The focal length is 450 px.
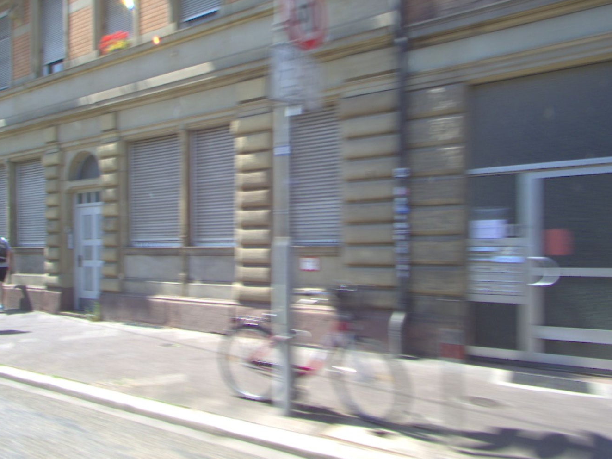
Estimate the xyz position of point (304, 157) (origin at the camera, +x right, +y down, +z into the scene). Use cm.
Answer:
(-5, -106, 702)

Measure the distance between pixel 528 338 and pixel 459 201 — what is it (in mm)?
1748

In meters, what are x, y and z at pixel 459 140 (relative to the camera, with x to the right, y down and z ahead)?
(1.84, -1.03, 5.79)

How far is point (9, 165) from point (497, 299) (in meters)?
10.7

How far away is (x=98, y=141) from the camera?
8820 mm

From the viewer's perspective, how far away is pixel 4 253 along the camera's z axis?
9.44 meters

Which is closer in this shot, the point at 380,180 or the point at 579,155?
the point at 579,155

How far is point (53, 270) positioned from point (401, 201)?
748 cm

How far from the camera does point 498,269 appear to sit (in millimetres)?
5779

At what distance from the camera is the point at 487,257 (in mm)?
5854

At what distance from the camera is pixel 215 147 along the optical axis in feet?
25.6

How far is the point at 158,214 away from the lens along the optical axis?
8397mm

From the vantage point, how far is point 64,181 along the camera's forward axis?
9.33m

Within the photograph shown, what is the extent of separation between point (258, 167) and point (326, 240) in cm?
150

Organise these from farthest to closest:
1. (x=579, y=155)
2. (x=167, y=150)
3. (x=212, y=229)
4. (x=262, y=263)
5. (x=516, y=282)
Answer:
1. (x=167, y=150)
2. (x=212, y=229)
3. (x=262, y=263)
4. (x=516, y=282)
5. (x=579, y=155)

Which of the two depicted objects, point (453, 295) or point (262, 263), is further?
point (262, 263)

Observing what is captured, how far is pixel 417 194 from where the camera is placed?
19.6 ft

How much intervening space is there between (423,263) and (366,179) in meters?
1.32

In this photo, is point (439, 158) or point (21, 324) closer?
point (439, 158)

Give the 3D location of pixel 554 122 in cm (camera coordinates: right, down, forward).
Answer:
(283, -117, 557)

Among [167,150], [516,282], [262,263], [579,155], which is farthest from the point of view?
[167,150]

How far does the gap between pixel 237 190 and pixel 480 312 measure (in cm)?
395

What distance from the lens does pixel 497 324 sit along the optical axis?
5746 millimetres
